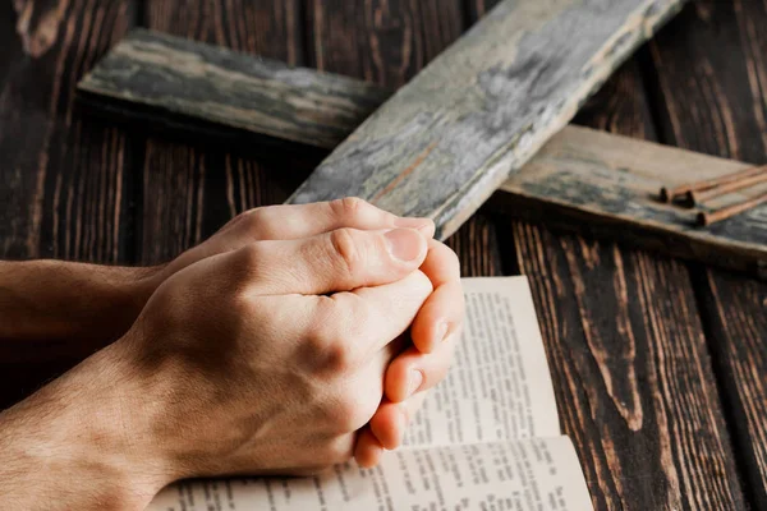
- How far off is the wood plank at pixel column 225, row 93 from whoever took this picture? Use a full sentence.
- The camera is separated from the wood plank at pixel column 225, row 93 by 0.896 metres.
